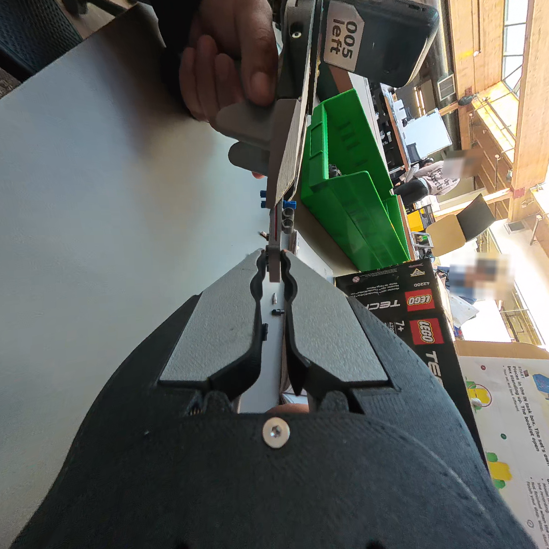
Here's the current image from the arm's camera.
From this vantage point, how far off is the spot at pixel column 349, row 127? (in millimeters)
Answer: 433 mm
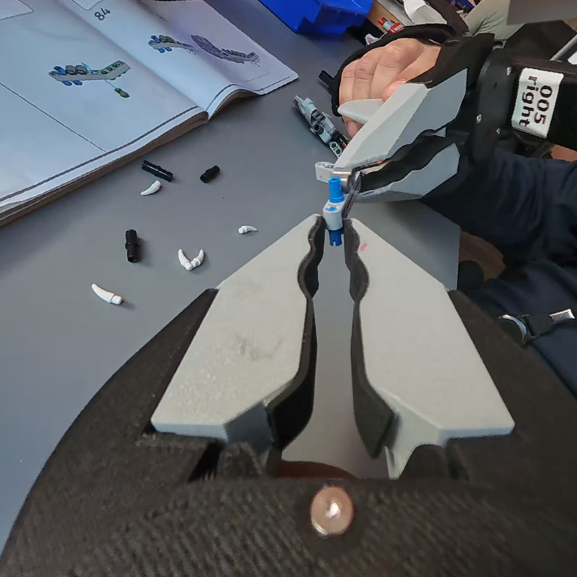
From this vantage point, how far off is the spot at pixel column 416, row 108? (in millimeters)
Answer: 168 mm
